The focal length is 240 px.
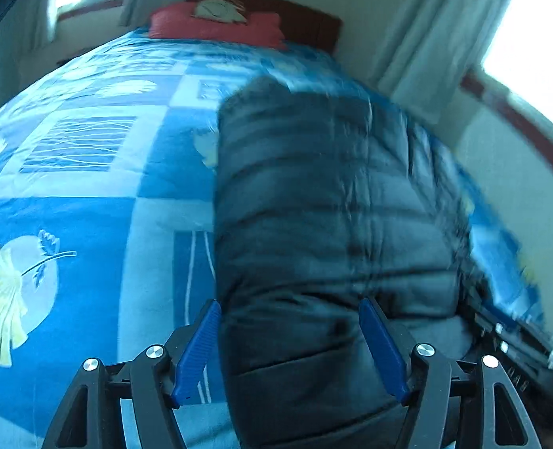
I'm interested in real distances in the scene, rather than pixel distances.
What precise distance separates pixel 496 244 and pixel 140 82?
34.51 inches

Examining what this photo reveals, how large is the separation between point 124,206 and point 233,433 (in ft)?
0.688

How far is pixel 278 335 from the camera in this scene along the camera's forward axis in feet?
0.346

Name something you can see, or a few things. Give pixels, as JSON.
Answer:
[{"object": "jacket", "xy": [328, 214]}]

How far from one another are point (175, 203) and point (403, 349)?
0.713 feet

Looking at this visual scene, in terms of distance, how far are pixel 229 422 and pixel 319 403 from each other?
6.8 cm

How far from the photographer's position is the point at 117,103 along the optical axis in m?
0.315

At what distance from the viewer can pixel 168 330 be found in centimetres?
14.5

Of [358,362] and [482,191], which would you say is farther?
[482,191]

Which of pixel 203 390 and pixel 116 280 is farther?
pixel 116 280

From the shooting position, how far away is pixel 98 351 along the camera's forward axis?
11.5 cm

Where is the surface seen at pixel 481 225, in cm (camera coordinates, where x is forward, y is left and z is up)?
(40.3, -46.2, 0.6)

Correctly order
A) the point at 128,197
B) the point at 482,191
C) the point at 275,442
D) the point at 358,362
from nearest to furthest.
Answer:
the point at 275,442 < the point at 358,362 < the point at 128,197 < the point at 482,191

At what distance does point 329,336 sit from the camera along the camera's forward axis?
0.106 metres

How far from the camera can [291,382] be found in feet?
0.302

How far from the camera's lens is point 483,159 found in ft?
1.846

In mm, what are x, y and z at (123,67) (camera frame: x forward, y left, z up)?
(466, 434, 446)

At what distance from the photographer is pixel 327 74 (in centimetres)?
93.9
